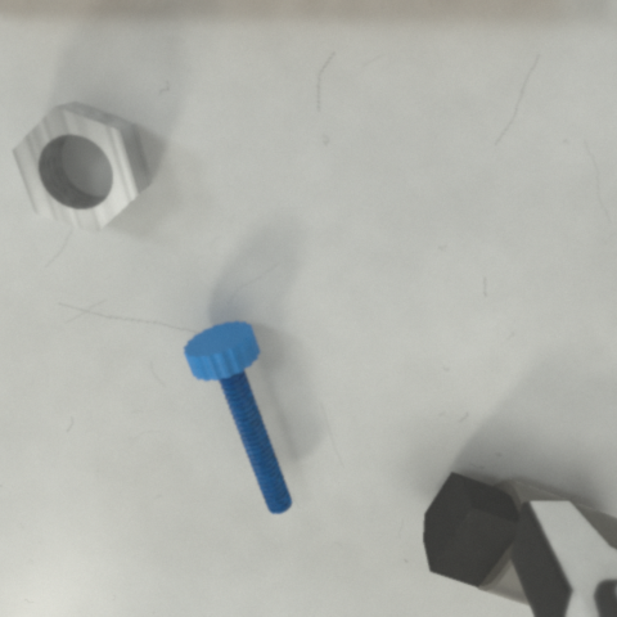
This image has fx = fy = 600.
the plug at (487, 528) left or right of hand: Right.
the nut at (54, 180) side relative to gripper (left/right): Left.
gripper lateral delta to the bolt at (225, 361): Left: 3 millimeters.
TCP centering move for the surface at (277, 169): Right: 7 millimeters, up: 45 millimeters.
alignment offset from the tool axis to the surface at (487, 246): Right: 48 millimeters, up: 30 millimeters.
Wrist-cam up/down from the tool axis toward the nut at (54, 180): Up.
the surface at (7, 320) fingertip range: 69 millimeters.
